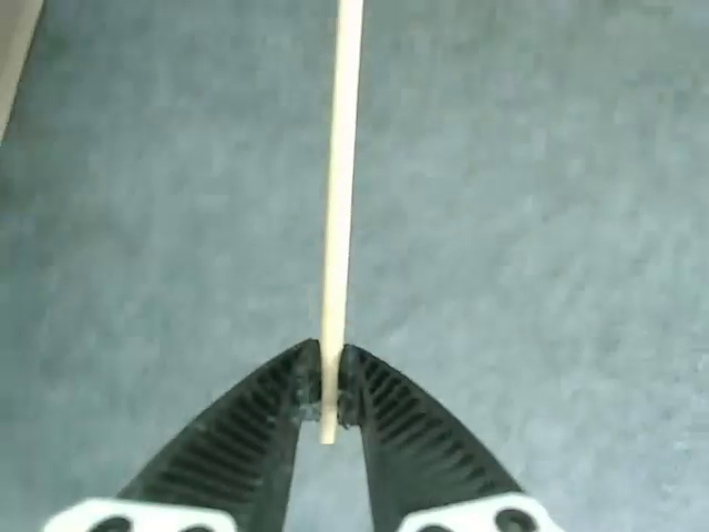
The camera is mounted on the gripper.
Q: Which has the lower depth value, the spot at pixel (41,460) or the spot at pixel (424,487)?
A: the spot at pixel (424,487)
